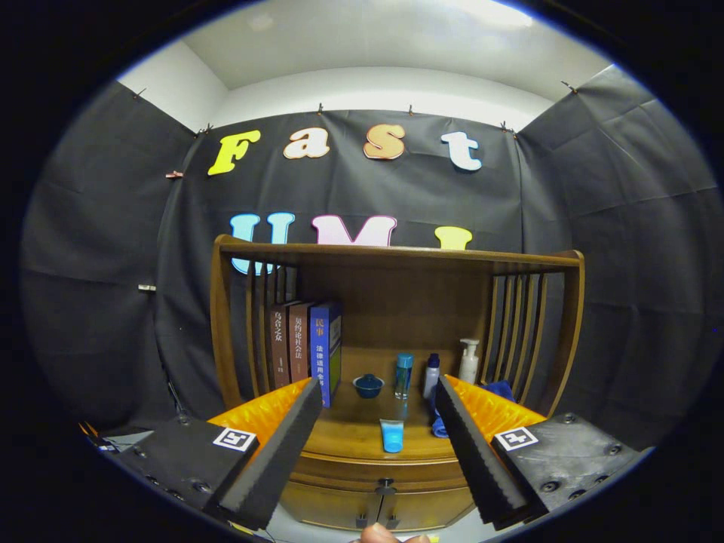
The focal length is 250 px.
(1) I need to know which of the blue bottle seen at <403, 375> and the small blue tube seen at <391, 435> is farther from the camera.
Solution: blue bottle
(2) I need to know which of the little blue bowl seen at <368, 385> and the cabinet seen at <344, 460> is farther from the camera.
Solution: little blue bowl
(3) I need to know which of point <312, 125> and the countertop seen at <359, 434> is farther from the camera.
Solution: point <312, 125>
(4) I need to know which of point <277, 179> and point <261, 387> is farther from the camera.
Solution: point <277, 179>
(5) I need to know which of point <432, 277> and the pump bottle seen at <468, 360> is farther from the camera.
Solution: point <432, 277>
